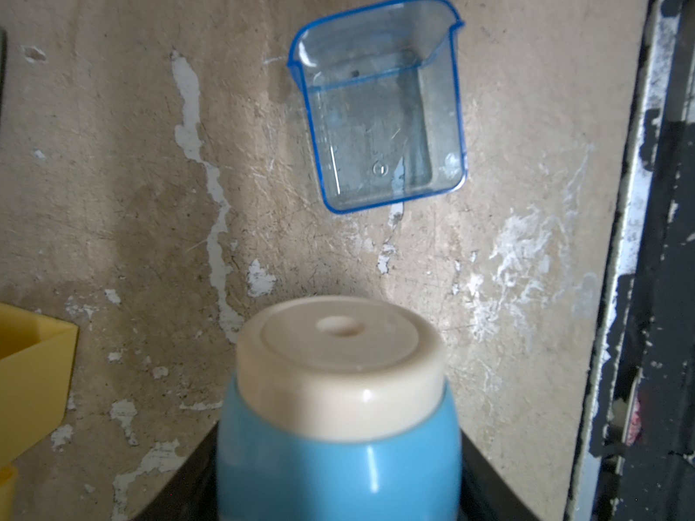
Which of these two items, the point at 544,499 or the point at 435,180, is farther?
the point at 544,499

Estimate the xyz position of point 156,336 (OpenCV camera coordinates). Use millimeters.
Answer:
(-90, 33, 136)

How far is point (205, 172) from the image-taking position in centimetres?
12.6

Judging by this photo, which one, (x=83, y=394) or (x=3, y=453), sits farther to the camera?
(x=83, y=394)

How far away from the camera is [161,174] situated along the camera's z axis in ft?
0.412

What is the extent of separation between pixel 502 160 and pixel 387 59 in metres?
0.063

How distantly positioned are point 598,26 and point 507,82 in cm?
4.0

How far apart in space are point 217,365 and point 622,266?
18.9cm

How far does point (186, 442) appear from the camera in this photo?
0.470ft

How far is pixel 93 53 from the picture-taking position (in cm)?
11.8

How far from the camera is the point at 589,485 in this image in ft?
0.487

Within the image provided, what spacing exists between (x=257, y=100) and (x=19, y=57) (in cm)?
10.2

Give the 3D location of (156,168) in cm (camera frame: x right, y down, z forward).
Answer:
(-8.4, -3.8, 12.5)

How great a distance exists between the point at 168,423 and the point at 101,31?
0.166 m

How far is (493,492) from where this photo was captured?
70mm

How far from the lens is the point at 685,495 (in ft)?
0.487

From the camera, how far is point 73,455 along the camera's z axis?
14.4cm

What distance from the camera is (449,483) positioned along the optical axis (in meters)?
0.068

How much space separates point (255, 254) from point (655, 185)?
175 millimetres

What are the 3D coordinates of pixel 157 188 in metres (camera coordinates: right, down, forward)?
(-0.084, -0.030, 0.126)
